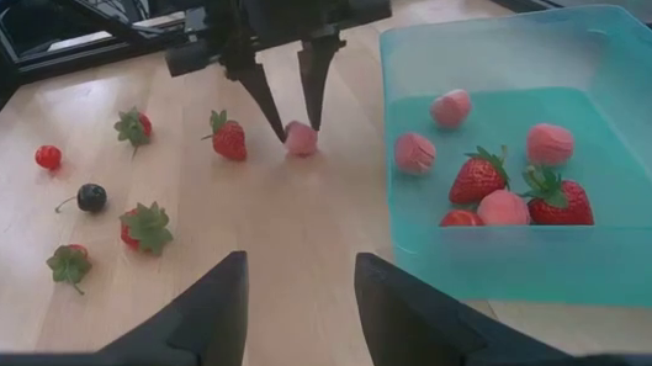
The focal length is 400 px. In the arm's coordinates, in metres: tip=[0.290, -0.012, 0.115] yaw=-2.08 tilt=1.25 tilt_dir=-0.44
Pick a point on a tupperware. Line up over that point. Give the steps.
Tupperware: pixel (517, 254)
Where the gripper would land: below the image
Error right in the image ≈ 0.099 m
Error up in the image ≈ 0.067 m
Image right, in the arm's axes = (cos(yaw), sin(yaw)) = (cos(-2.08), sin(-2.08)) = (-0.487, -0.873)
Image up, in the arm's axes = (-sin(yaw), cos(yaw)) = (0.873, -0.487)
Move = error right · image right + error up · image up = 0.099 · (-0.487, -0.873) + 0.067 · (0.873, -0.487) = (0.010, -0.119) m
Target = tip + move = (0.290, -0.012) + (0.010, -0.119) = (0.300, -0.131) m
Distance to move = √(0.010² + (-0.119)²) = 0.119 m
Lined up before the move (within 0.02 m)? 0.119 ≥ 0.02, so no
